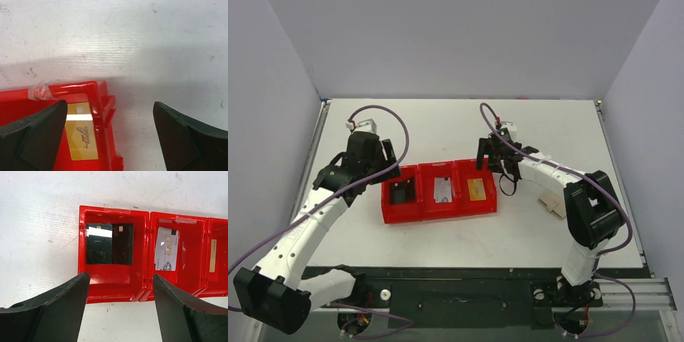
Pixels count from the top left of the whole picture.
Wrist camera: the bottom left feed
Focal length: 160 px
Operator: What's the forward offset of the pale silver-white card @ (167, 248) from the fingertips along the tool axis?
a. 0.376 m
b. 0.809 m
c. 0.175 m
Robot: c
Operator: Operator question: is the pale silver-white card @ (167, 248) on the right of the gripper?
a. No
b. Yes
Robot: b
